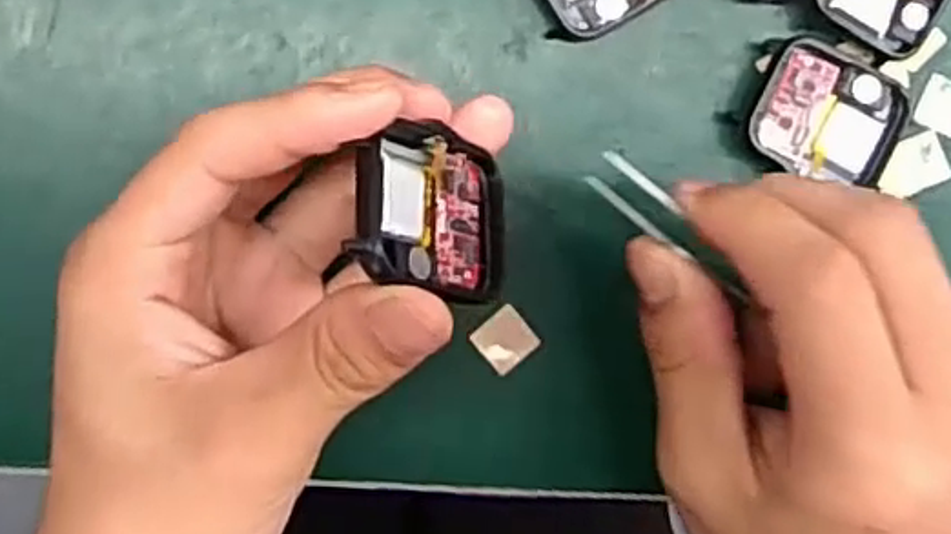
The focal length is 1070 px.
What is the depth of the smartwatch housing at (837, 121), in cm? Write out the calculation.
Endpoints: (762, 75), (898, 141)
Real span ≈ 4.4 cm
Span in the image = √((898 - 762)² + (141 - 75)²) = 151 px
Depth = focal length · real span / span in the image = 1070 · 4.4 / 151 = 31.2 cm
